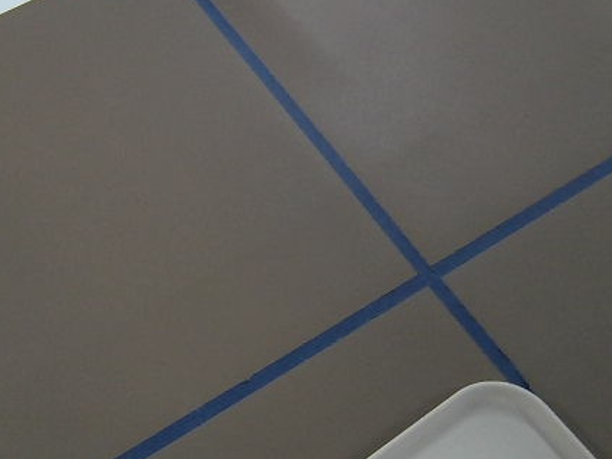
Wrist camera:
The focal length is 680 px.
How much further away from here is pixel (179, 10) than pixel (339, 363)?
6.4 inches.
distance camera pixel (596, 263)
16.8 inches.
Would you say pixel (101, 347) sits under 27 inches away from the camera? (Y/N)
Y.
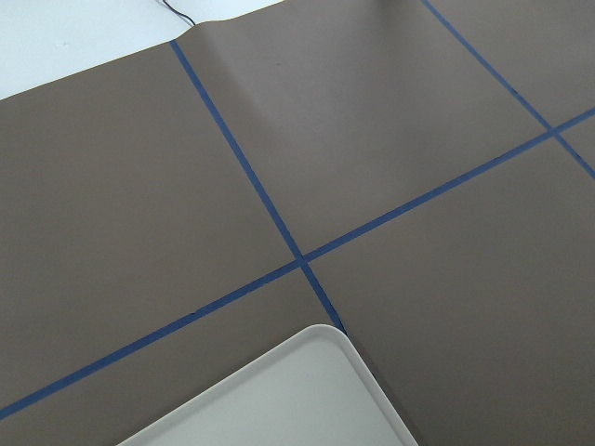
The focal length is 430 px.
distance camera pixel (123, 258)
19.6 inches.
Would you say pixel (386, 412) sits under 40 inches away from the camera? (Y/N)
Y.
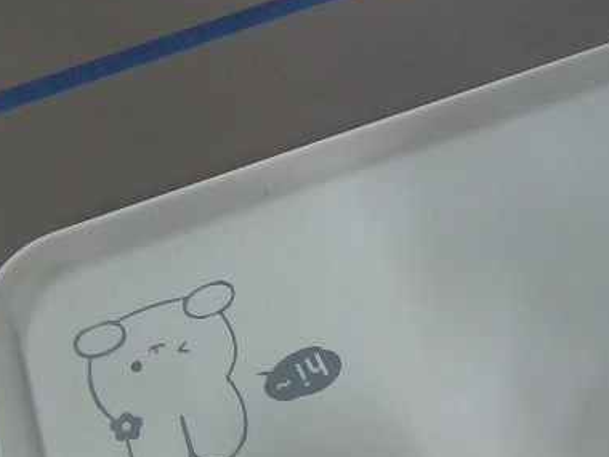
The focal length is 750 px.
distance camera pixel (236, 143)
12.0 inches.
Would you say pixel (465, 79) sits under 22 inches away from the camera? (Y/N)
Y.
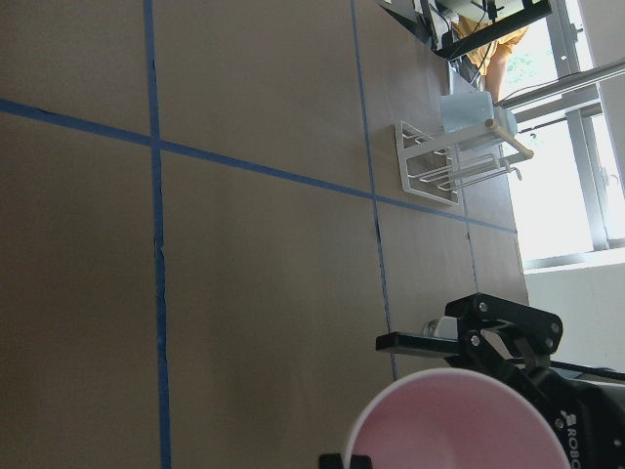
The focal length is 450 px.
distance camera pixel (480, 223)
43.9 inches.
Would you say pixel (229, 359) sits under 45 inches away from the camera? (Y/N)
Y.
